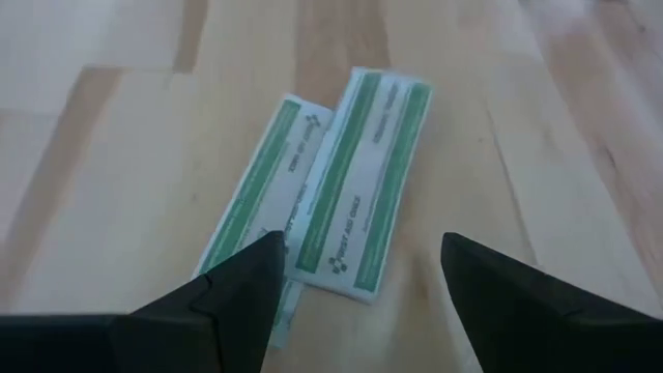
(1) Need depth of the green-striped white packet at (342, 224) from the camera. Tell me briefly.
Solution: The depth of the green-striped white packet at (342, 224) is 119 mm.
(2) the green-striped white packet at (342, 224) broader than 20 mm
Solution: Yes.
